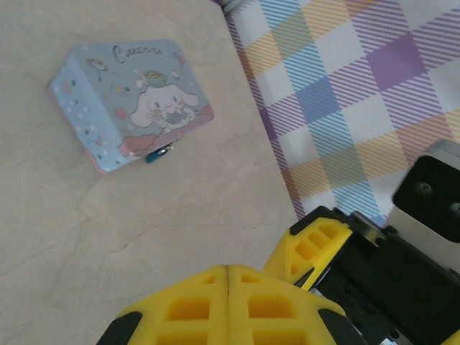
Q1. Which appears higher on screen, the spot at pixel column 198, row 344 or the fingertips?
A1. the fingertips

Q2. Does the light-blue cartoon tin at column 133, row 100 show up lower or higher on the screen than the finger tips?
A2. higher

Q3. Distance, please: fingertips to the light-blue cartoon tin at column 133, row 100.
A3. ~273 millimeters

